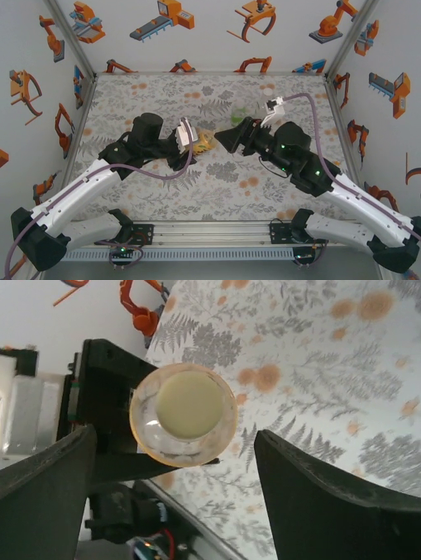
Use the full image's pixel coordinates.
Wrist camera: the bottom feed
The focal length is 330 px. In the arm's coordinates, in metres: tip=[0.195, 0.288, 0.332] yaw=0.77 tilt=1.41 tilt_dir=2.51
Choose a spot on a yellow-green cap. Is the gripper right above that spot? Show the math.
Yellow-green cap: at (190, 405)
Going straight down, the gripper lands at: (174, 434)
Error right in the picture ≈ 0.016 m
Error up in the picture ≈ 0.008 m
Picture right, in the arm's axes = (cos(yaw), sin(yaw)) = (cos(0.77), sin(0.77)) = (0.718, 0.696)
Picture up, in the arm's axes = (-sin(yaw), cos(yaw)) = (-0.696, 0.718)
Move = error right × picture right + error up × picture up = 0.016 × (0.718, 0.696) + 0.008 × (-0.696, 0.718) = (0.006, 0.017) m
New position = tip + move = (0.195, 0.288) + (0.006, 0.017) = (0.201, 0.305) m
Length of the move = √(0.006² + 0.017²) = 0.018 m
Lined up (within 0.02 m)? 0.018 < 0.02, so yes
